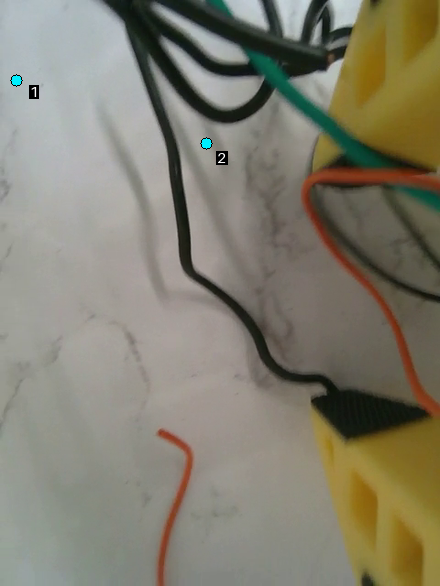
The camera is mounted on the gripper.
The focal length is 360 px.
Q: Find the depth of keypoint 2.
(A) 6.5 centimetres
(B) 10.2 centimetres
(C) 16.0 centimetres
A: (B) 10.2 centimetres
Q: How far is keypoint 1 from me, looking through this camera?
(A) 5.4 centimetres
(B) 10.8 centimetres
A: (B) 10.8 centimetres
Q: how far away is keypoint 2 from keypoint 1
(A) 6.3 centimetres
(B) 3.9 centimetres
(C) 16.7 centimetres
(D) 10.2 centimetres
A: (A) 6.3 centimetres
